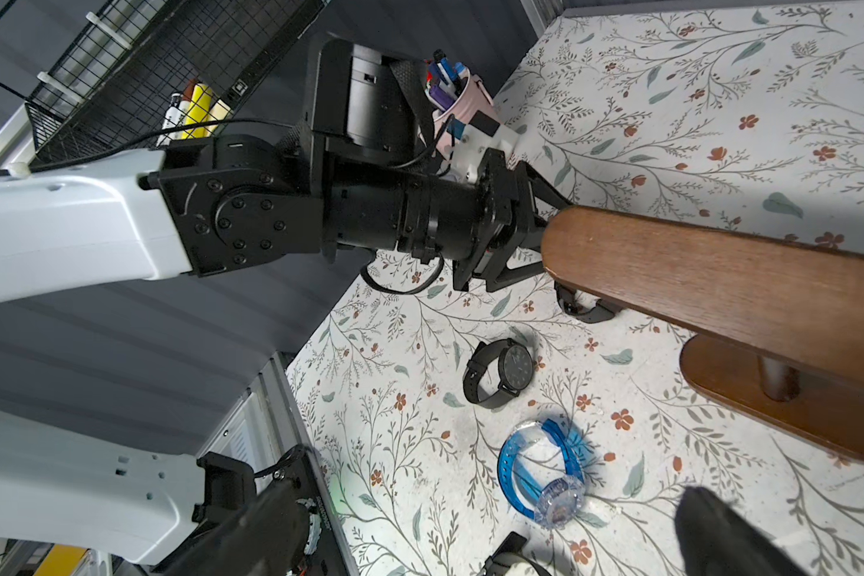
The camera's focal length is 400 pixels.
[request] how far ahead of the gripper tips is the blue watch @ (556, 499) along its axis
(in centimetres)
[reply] 13.1 centimeters
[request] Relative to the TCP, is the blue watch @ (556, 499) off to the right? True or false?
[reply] true
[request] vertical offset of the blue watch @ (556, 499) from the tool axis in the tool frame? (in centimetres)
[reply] down: 17.4 centimeters
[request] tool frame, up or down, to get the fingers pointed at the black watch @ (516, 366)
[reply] down
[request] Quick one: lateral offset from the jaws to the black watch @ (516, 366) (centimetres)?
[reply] right: 2.3 centimeters
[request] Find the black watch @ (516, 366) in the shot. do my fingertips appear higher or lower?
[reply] lower
